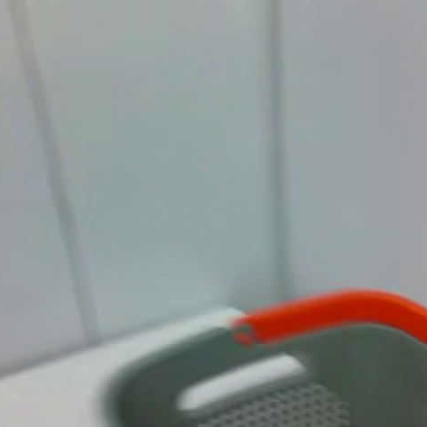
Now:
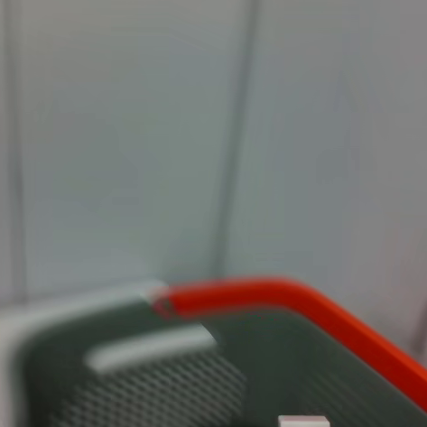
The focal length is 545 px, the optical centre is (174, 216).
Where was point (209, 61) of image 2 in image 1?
[241, 63]
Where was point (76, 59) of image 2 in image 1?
[104, 79]
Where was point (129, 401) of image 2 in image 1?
out of view
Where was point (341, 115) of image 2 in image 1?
[392, 99]
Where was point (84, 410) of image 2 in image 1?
out of view
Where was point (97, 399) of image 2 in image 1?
out of view
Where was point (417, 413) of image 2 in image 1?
out of view
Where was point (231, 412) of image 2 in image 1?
out of view
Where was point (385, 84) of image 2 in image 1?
out of view
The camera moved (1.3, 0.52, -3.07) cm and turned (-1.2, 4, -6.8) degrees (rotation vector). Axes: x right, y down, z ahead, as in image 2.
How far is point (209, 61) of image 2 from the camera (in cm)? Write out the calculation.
In image 1: (241, 63)
Lens distortion: small
Corrected for the turn = (241, 63) rotated by (1.2, -4, 6.8) degrees = (221, 59)
Parallax in x = 221 - 209 = 12 px
Pixels from centre = 221 - 174 = 47 px
Depth = (focal length × move right - pixels from centre × move ahead) / parallax = (545 × 1.3 - 47 × (-3.07)) / 12 = (708.5 - (-144.29)) / 12 = 852.79 / 12 = 71.1 cm
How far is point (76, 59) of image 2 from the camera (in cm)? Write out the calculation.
In image 1: (104, 79)
Lens distortion: small
Corrected for the turn = (104, 79) rotated by (1.2, -4, 6.8) degrees = (82, 56)
Parallax in x = 82 - 76 = 6 px, too small to triangulate
Estimated depth ≈ 65.0 cm
